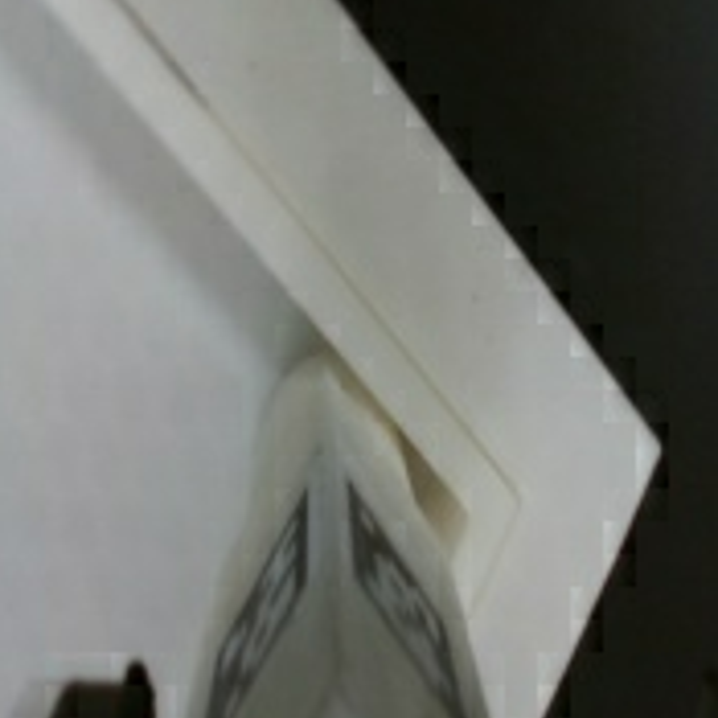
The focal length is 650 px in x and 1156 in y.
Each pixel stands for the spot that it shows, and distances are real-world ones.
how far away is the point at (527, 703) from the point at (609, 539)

about 1.0 inches

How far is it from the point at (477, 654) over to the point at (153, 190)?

about 3.4 inches

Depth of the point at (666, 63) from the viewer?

about 5.6 inches

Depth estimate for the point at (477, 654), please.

about 5.1 inches

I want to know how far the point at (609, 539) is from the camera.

about 5.0 inches

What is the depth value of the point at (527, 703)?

about 5.2 inches

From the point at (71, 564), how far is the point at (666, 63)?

about 5.8 inches

